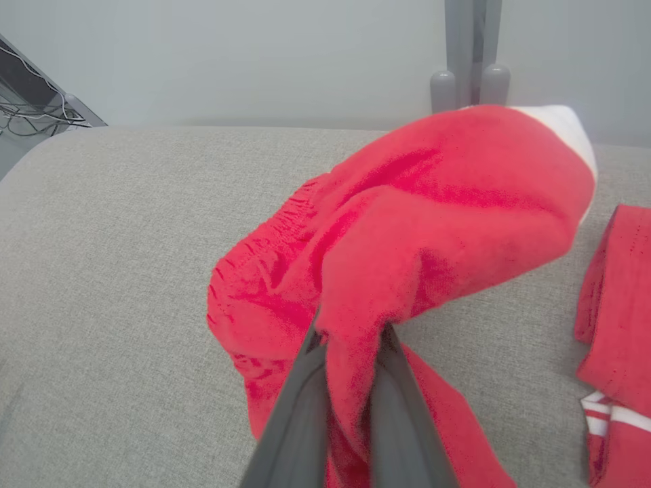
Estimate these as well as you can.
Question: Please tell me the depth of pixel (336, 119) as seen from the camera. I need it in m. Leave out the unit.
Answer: 0.628

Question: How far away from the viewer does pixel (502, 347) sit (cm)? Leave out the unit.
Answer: 18.4

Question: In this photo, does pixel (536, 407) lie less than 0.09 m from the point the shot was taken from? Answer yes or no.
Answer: No.

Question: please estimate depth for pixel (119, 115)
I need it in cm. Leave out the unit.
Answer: 86.4

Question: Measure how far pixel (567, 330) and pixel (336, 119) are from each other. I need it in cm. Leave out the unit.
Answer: 54.4

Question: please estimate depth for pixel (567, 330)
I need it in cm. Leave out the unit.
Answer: 17.8

